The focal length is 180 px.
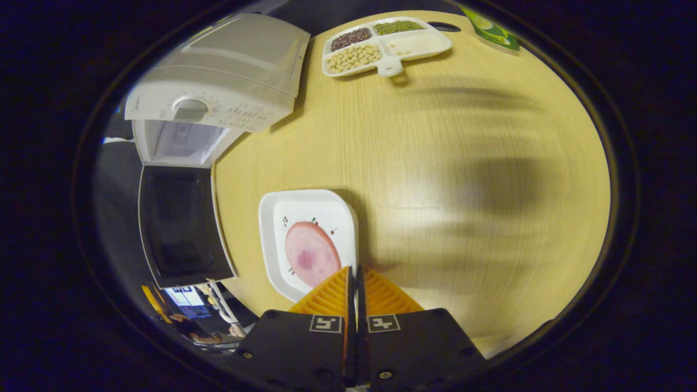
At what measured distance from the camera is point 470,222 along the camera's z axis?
4.31 inches

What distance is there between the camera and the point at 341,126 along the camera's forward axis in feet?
0.55

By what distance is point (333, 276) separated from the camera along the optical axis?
12.3cm

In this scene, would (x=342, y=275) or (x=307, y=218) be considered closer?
(x=342, y=275)

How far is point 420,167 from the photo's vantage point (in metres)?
0.13

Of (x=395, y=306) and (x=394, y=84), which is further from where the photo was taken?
(x=394, y=84)

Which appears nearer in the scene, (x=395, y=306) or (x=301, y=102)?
(x=395, y=306)

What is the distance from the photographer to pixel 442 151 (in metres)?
0.12

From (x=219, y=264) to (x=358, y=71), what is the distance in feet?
1.75

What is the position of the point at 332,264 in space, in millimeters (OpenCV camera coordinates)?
(-18, 73, 162)

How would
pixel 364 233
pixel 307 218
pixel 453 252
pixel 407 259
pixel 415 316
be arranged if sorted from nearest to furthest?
1. pixel 415 316
2. pixel 453 252
3. pixel 407 259
4. pixel 364 233
5. pixel 307 218

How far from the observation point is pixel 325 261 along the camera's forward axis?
16.6 cm

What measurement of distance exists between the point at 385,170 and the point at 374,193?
25mm

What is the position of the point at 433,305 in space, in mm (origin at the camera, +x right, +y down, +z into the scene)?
(79, 114, 121)

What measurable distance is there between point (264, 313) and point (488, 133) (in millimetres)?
201

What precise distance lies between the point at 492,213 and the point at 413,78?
0.514 feet

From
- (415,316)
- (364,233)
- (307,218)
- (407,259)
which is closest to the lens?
(415,316)

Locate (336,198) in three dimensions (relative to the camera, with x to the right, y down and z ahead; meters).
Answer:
(-0.012, -0.001, 0.149)

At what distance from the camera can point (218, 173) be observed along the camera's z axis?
0.39 metres

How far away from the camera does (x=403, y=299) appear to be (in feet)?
0.28

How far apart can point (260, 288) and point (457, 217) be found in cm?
39.1

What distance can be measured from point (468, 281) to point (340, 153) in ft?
0.60

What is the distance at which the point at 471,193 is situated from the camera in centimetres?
10.9
